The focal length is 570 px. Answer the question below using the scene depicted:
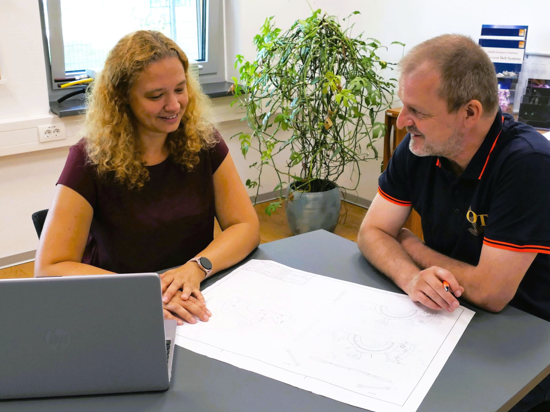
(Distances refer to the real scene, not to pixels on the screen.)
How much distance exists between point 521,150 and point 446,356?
1.79 feet

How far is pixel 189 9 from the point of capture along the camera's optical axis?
12.0ft

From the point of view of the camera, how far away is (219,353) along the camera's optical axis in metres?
1.12

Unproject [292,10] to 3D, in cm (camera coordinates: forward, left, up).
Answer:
(386, -12, 133)

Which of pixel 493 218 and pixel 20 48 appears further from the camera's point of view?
pixel 20 48

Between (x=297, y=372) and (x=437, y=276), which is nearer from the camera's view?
(x=297, y=372)

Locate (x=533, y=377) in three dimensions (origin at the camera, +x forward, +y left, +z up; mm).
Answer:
(1049, -471, -313)

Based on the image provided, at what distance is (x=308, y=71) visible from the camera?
123 inches

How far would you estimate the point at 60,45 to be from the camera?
10.5ft

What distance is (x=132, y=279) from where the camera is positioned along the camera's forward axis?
924mm

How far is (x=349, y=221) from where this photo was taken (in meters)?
3.78

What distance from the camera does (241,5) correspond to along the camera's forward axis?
362 centimetres

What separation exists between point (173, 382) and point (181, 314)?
217mm

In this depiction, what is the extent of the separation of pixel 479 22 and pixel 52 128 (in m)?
2.33

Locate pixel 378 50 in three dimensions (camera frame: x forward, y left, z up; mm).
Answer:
(3567, -649, 975)

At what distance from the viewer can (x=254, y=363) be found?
42.5 inches

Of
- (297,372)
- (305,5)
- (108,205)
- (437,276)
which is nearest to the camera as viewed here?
(297,372)

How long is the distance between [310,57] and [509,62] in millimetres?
992

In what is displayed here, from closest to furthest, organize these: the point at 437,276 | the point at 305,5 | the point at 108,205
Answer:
the point at 437,276 → the point at 108,205 → the point at 305,5

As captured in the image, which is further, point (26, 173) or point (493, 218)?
point (26, 173)

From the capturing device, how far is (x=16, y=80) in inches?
113

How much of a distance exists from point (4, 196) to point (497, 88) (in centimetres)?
258

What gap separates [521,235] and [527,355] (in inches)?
11.3
